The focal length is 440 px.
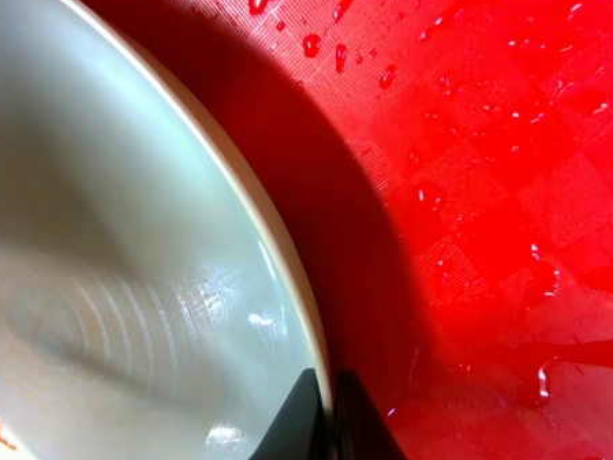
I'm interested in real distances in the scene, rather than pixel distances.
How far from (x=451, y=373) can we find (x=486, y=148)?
4.6 cm

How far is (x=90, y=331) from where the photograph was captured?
118 mm

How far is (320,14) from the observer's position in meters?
0.07

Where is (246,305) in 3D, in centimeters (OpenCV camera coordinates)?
(-1.3, 1.6, 9.6)

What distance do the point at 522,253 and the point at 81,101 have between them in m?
0.09

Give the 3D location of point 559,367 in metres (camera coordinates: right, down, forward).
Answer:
(0.048, 0.026, 0.081)

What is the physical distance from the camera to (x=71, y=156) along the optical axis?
9.9cm

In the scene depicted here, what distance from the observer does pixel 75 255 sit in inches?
4.32

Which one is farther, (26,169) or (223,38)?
(26,169)

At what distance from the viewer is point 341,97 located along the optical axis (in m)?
0.08

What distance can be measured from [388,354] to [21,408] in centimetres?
11.7

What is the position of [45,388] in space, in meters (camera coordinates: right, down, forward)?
(-0.076, 0.046, 0.132)

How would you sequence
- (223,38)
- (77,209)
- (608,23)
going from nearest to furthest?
(608,23) < (223,38) < (77,209)

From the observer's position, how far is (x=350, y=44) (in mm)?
74

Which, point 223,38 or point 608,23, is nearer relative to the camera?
point 608,23

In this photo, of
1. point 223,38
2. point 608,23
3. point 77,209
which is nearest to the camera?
point 608,23

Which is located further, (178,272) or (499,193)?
(178,272)

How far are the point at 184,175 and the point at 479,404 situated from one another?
0.249 feet

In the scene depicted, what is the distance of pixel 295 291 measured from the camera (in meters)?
0.09

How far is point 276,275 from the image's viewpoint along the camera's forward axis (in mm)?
90

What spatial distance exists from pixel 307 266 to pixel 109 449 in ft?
0.29

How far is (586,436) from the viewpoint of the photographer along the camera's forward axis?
0.08 m

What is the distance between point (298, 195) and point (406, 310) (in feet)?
0.10
